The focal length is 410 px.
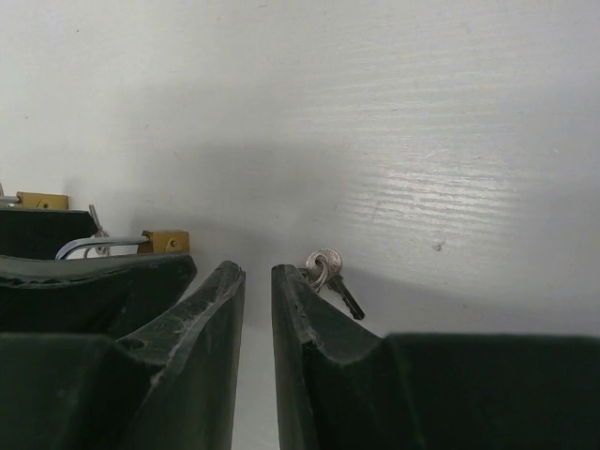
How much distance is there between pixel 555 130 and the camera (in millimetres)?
142

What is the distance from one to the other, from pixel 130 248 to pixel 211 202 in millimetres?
67

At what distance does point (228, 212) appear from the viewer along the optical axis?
8.03 inches

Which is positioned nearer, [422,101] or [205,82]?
[422,101]

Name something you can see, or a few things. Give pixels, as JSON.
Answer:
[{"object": "ring", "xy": [326, 270]}]

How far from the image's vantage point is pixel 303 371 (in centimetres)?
7.1

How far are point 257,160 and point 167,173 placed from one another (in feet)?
0.20

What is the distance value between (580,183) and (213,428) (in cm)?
13.5

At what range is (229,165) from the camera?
0.20 m

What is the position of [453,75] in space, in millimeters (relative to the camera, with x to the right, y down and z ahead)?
(57, -56, 156)

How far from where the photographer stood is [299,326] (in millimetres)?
87

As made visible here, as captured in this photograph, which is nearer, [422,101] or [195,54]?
[422,101]

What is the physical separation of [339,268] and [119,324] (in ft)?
0.30

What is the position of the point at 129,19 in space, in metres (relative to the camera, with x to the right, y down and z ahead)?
(-0.106, -0.128, 0.240)

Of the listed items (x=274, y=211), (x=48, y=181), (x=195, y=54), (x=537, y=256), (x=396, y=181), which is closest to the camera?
(x=537, y=256)

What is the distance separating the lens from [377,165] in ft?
0.56

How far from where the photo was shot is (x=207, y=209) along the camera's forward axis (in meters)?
0.21

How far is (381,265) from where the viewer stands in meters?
0.17
